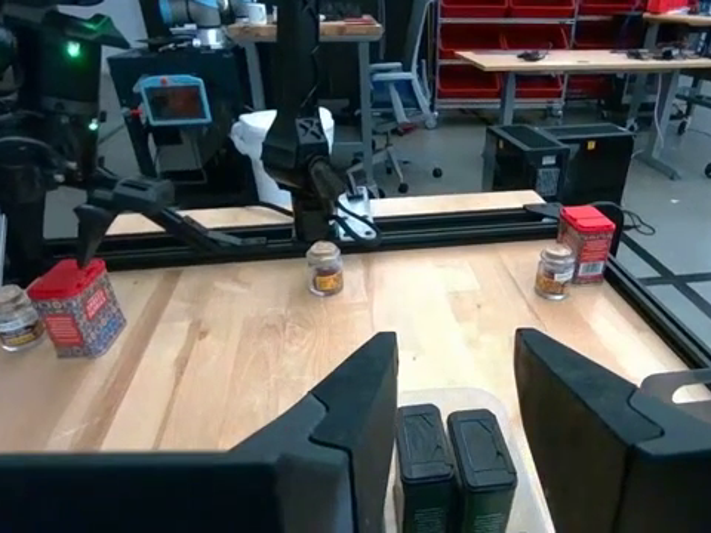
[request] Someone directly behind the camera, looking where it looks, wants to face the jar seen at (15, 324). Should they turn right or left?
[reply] left
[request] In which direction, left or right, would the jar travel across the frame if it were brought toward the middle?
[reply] right
